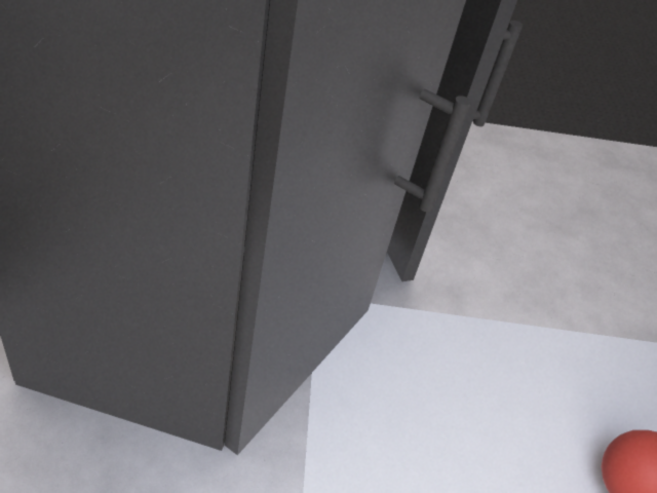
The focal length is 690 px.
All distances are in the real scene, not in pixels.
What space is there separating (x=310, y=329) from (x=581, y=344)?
32.2cm

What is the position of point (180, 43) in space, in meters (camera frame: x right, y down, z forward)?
(-0.068, -0.094, 0.319)

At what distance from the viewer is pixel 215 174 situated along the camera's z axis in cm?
36.8

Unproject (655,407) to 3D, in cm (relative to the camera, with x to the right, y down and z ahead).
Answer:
(32.1, 15.8, 67.8)

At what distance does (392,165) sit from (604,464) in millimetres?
317

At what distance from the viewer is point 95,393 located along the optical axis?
56.3cm

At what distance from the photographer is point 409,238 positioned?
708mm

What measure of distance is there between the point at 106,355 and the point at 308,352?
167 millimetres

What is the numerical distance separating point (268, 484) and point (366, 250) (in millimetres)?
208

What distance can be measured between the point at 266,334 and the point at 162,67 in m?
0.209

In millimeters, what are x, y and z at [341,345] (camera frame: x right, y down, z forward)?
(12, 96, 670)

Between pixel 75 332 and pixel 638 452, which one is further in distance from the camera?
pixel 638 452

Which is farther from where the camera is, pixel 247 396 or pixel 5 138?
pixel 247 396

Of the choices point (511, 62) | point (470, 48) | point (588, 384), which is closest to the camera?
point (470, 48)

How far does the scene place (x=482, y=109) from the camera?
62.4 cm

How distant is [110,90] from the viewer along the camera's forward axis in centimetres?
34.8

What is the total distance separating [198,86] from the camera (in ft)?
1.092

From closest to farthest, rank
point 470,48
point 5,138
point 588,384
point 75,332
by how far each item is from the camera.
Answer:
point 5,138
point 75,332
point 470,48
point 588,384

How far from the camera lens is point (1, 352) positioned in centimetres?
60.7

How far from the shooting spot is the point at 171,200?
39.0 centimetres

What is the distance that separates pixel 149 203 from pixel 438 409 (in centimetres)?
36.1

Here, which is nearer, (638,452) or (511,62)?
(638,452)

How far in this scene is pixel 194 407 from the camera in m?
0.538
